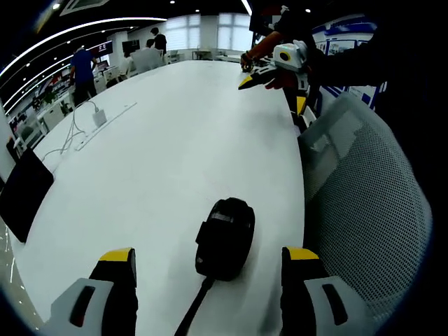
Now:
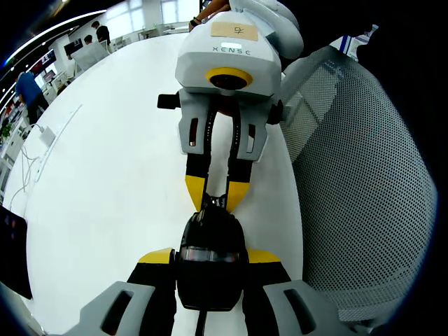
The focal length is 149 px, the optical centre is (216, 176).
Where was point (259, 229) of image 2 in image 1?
[267, 237]
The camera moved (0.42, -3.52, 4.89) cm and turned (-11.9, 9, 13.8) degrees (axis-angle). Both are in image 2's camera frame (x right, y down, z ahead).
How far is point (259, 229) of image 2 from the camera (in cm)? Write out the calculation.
In image 1: (267, 237)
Lens distortion: too large to triangulate
Depth by eye ≈ 16.4 cm
